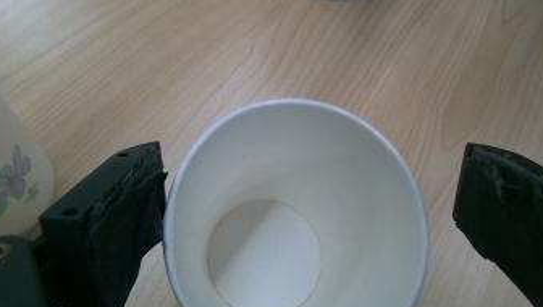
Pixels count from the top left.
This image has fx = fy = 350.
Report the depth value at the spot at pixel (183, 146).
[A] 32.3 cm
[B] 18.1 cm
[B]
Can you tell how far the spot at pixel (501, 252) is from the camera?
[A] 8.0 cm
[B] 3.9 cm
[A]
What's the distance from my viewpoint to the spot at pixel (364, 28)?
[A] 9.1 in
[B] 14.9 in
[A]
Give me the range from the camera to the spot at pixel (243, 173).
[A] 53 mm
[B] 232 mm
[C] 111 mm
[C]
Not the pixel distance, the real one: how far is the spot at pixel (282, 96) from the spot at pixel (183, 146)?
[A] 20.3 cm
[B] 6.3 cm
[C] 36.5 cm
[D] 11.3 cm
[B]
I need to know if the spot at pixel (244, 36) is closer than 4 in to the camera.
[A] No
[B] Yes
[A]
